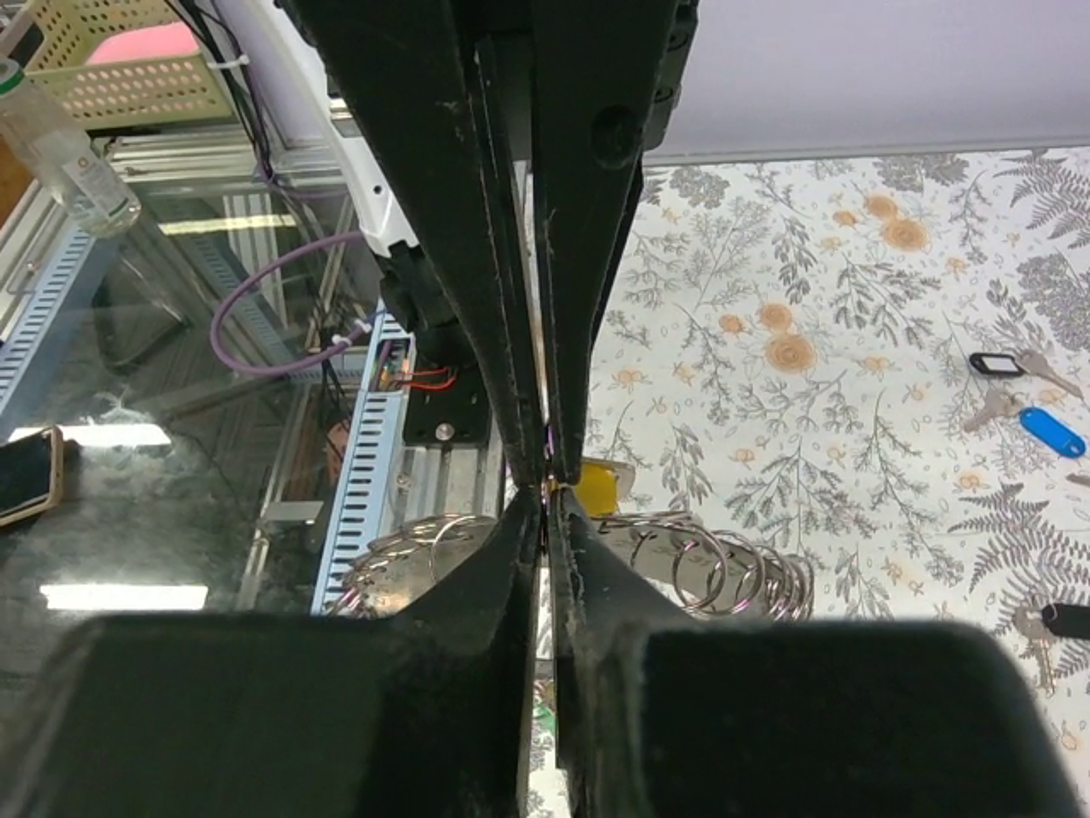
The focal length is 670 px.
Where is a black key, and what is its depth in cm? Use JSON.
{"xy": [997, 362], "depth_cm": 53.0}
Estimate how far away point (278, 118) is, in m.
0.733
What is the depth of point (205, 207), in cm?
73.2
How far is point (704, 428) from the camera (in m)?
0.528
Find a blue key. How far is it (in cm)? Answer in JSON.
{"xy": [1055, 432], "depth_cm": 49.5}
